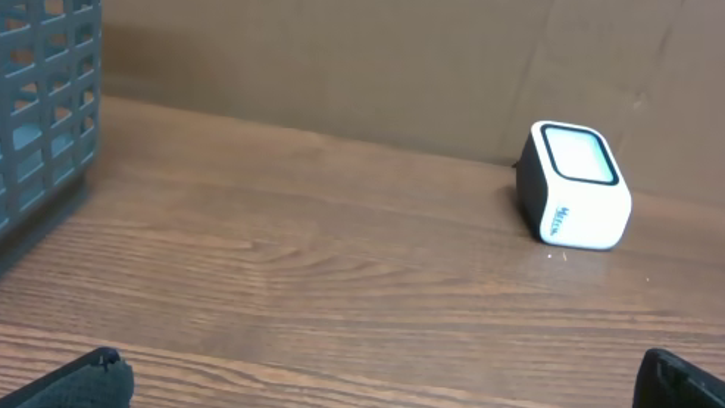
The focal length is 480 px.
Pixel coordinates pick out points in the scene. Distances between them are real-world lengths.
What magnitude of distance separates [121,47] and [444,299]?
51.0 centimetres

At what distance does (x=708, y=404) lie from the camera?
0.230 feet

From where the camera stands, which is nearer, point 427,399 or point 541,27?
point 427,399

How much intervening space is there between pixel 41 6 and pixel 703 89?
0.668 m

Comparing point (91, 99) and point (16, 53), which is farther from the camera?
point (91, 99)

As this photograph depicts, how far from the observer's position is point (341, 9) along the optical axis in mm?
560

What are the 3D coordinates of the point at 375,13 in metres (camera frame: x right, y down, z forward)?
(0.016, -0.222, 0.559)

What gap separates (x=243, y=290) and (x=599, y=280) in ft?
1.044

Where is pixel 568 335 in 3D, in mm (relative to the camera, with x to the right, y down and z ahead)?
(160, 102, 365)

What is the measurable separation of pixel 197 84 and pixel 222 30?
8.0 cm

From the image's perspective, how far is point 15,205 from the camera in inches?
12.61

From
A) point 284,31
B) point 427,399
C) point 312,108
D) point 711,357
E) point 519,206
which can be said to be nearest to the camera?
point 427,399

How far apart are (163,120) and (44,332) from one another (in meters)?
0.342

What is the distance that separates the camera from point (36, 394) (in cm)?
7.3

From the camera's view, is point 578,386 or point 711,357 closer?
point 578,386

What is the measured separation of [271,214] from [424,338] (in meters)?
0.187

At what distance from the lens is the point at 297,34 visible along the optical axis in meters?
0.579

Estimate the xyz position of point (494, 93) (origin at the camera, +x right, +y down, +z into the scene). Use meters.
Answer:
(0.165, -0.137, 0.591)

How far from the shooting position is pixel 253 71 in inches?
23.89

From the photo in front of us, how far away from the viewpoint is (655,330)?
385mm

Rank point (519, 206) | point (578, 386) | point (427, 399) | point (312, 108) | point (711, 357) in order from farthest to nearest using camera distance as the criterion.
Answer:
point (312, 108), point (519, 206), point (711, 357), point (578, 386), point (427, 399)

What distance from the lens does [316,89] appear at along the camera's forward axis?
61.0cm

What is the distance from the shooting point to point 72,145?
1.231ft
